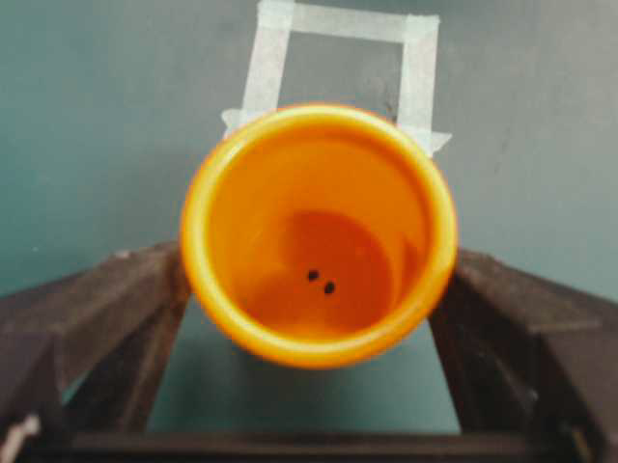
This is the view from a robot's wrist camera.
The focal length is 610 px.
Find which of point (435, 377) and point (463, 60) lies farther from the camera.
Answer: point (463, 60)
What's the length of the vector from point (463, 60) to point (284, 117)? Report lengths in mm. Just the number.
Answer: 101
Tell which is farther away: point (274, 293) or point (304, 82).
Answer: point (304, 82)
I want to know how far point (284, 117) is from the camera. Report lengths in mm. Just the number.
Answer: 135
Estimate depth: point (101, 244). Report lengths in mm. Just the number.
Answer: 183
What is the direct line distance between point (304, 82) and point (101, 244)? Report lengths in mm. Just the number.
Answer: 84
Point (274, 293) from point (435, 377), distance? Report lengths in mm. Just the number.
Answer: 50
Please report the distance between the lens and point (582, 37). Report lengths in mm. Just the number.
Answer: 214
